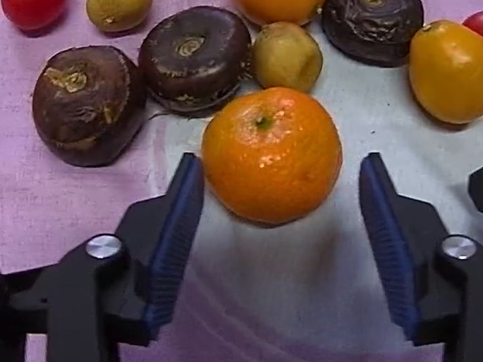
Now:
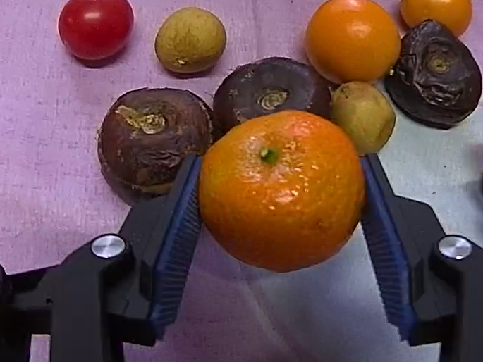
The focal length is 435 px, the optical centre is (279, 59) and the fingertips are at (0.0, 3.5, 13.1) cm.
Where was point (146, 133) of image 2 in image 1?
[69, 91]
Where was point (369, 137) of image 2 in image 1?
[289, 75]
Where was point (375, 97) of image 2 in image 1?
[294, 35]
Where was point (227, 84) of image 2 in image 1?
[150, 36]
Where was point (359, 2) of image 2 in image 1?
out of view
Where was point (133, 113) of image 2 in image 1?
[58, 73]
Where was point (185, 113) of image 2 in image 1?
[104, 69]
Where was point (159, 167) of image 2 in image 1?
[76, 123]
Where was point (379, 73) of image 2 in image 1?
[306, 12]
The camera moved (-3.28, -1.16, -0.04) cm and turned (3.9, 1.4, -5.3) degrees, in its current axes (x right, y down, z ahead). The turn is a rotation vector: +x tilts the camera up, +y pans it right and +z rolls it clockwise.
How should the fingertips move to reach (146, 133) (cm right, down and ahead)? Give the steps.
Same point in image 1: (69, 91)
Lens distortion: too large to triangulate
Estimated depth ~ 13.0 cm
Right of the camera ~ -4.2 cm
Down from the camera ~ 2.3 cm
From the fingertips = (right, down, depth) - fingertips = (-4.2, 2.3, 13.0) - (0.0, 3.5, 13.1) = (-4.2, -1.2, -0.1) cm
If I closed now, would that point be between the fingertips? maybe
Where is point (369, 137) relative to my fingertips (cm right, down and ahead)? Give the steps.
Same point in image 1: (289, 75)
Lens distortion: small
Corrected for the turn = (289, 75) rotated by (-3.9, -1.4, 5.3) degrees = (276, 105)
Parallax in x = 276 - 369 = -93 px
Pixels from centre = 276 - 279 = -3 px
Depth = (focal length * move right - pixels from centre * move ahead) / parallax = (435 * (-3.28) - (-3) * (-0.04)) / (-93) = (-1426.8 - 0.12) / (-93) = -1426.92 / (-93) = 15.3 cm
Right of the camera = (x - centre x) * depth / focal length = (369 - 279) * 15.3 / 435 = 3.2 cm
Down from the camera = (y - centre y) * depth / focal length = (137 - 59) * 15.3 / 435 = 2.7 cm
From the fingertips = (right, down, depth) - fingertips = (3.2, 2.7, 15.3) - (0.0, 3.5, 13.1) = (3.2, -0.8, 2.2) cm
If I closed now, would that point be between the fingertips? no
